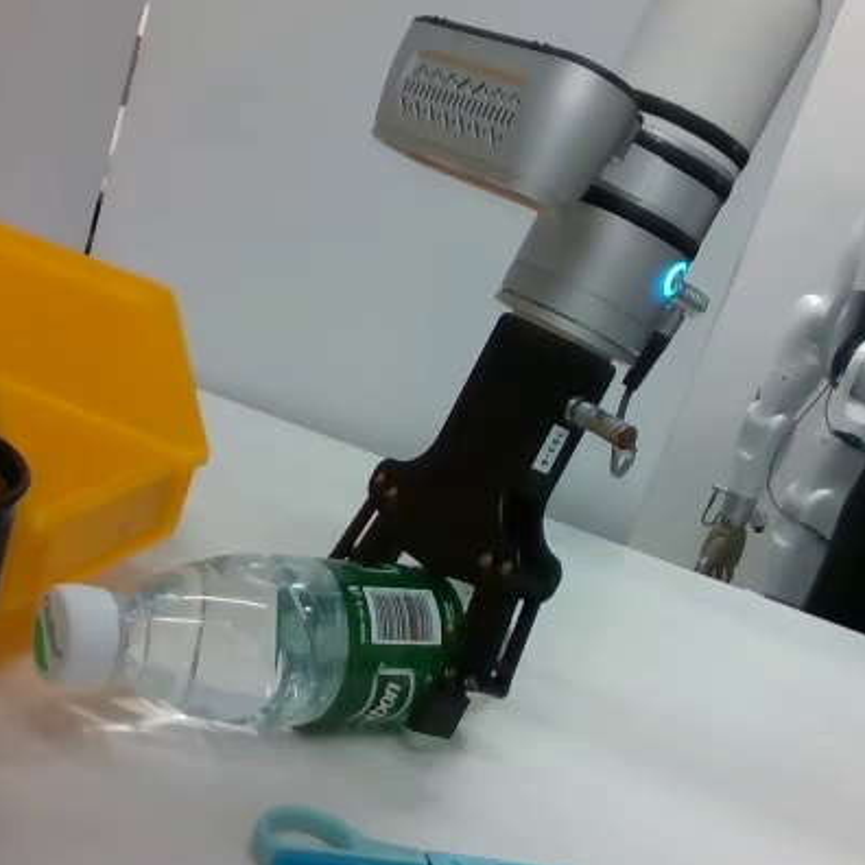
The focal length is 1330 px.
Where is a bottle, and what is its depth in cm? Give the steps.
Position in the image: (256, 641)
Endpoints: (36, 628), (452, 653)
Apparent size = sqrt((452 - 36)^2 + (653 - 628)^2) = 417 px
True size: about 14.8 cm
Depth = focal length * true size / apparent size = 1330 * 14.8 / 417 = 47.2 cm
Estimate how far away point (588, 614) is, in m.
0.70
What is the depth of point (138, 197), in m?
0.88
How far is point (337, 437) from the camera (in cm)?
89.8
